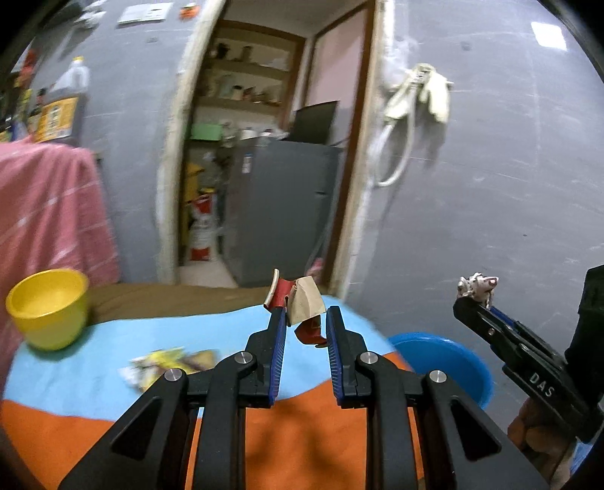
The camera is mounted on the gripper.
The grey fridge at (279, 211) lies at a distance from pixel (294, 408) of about 1067 millimetres.
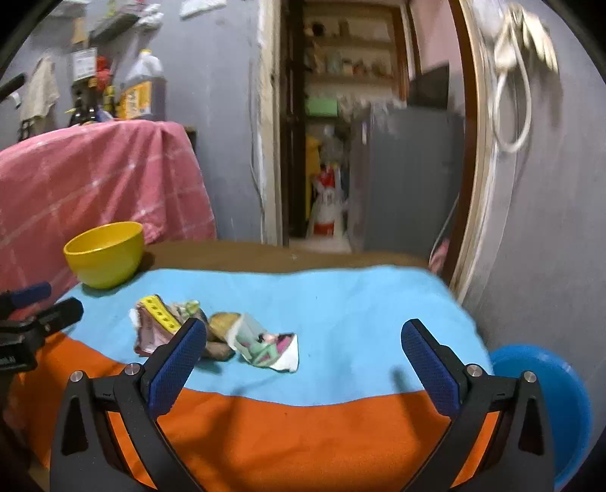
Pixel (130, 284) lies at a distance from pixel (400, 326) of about 325 millimetres.
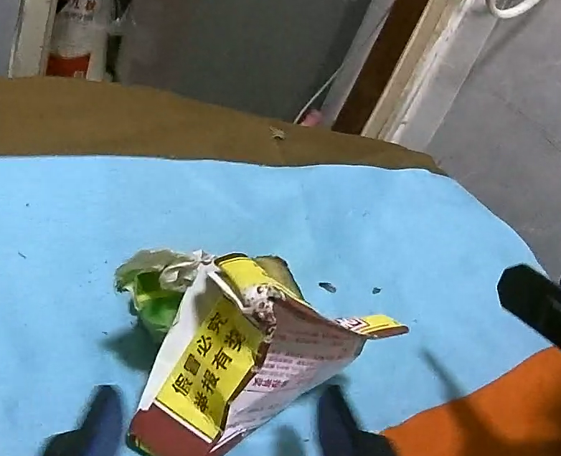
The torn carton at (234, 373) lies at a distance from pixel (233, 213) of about 110 millimetres.
